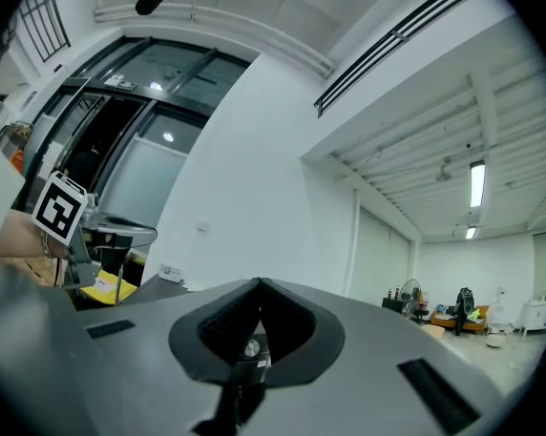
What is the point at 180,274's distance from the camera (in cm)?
72.0

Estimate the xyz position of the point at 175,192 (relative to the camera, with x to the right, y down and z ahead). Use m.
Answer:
(-0.867, -0.224, 1.104)

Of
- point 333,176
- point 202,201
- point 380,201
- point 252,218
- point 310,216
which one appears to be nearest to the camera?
point 202,201

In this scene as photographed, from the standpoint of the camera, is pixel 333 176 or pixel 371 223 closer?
pixel 333 176

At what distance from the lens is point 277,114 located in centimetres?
169.2

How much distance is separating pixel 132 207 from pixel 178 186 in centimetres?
67.7

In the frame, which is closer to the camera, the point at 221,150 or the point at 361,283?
the point at 221,150

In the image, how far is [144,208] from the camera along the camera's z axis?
1.200m

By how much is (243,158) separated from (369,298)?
10.355 ft

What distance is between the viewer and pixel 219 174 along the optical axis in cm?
129.3

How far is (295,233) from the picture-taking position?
5.189 ft

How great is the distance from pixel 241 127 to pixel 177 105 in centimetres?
98.9

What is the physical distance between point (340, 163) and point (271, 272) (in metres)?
1.792

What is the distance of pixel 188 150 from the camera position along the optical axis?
4.941ft

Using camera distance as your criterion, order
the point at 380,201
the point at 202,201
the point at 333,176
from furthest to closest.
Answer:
the point at 380,201
the point at 333,176
the point at 202,201

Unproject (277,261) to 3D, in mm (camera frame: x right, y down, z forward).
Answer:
(46, 450, 1449)

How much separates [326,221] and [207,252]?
1443 millimetres

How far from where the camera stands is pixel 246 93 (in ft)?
5.034

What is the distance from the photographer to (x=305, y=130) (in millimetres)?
1855

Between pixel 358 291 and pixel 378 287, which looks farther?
pixel 378 287

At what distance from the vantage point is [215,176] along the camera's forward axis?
4.182 feet

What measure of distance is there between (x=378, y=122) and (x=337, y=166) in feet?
3.157

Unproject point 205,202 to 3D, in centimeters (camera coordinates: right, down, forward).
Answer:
(-60.8, -13.6, 121.5)
